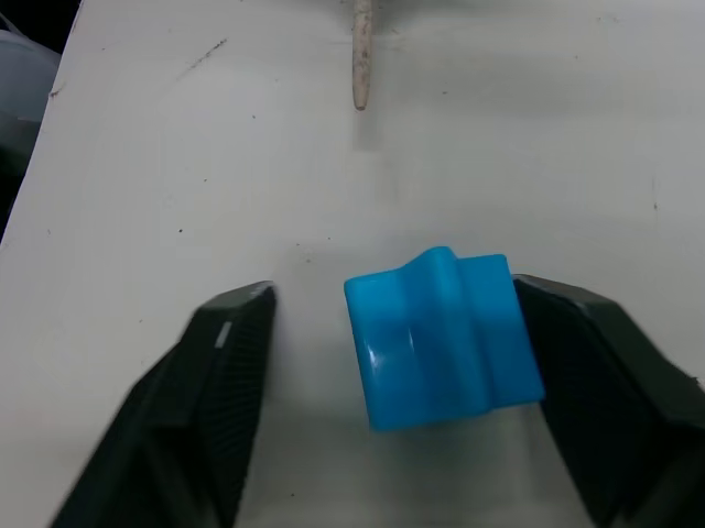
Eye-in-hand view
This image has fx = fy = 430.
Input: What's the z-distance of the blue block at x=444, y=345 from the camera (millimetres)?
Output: 77 millimetres
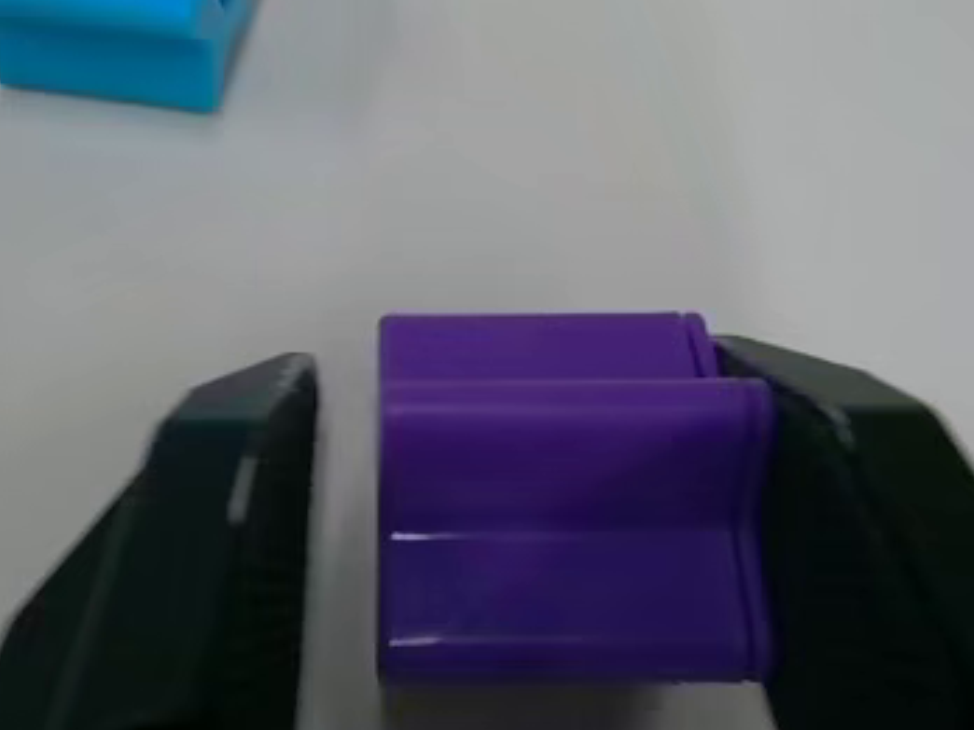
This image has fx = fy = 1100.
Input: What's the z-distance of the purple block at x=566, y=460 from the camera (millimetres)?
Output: 82 millimetres
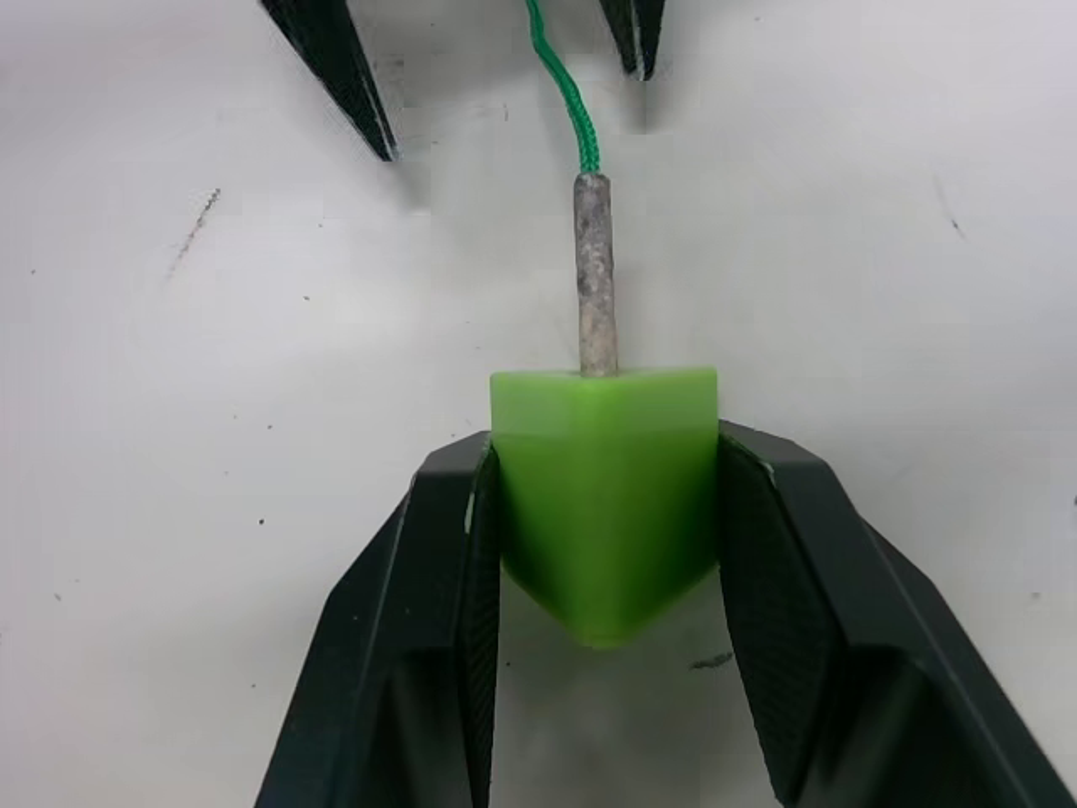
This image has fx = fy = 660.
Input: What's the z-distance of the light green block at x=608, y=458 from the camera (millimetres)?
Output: 73 millimetres
